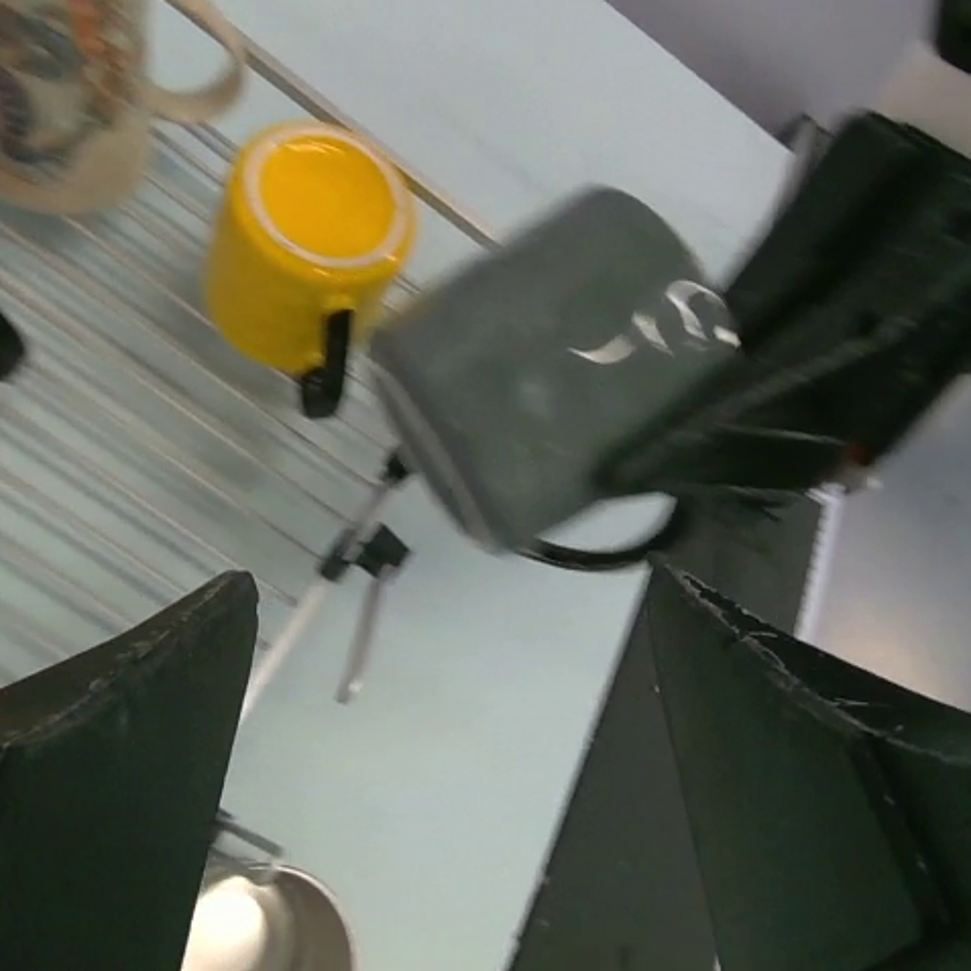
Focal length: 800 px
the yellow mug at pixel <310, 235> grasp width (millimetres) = 77
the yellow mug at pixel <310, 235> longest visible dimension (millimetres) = 112
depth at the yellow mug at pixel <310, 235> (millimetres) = 331
